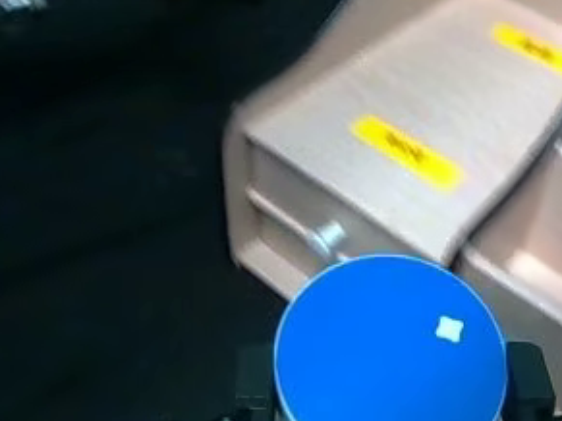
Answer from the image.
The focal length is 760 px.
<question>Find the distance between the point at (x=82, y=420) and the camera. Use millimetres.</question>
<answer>~322 mm.</answer>
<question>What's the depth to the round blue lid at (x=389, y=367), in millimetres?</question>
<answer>~154 mm.</answer>
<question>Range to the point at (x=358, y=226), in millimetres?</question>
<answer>~300 mm.</answer>
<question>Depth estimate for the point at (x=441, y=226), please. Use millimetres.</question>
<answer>~282 mm.</answer>
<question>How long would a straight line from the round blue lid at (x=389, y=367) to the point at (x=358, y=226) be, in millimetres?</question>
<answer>~148 mm.</answer>
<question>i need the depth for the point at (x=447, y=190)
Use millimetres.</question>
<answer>~294 mm.</answer>
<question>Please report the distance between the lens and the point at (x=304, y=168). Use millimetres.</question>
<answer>~303 mm.</answer>
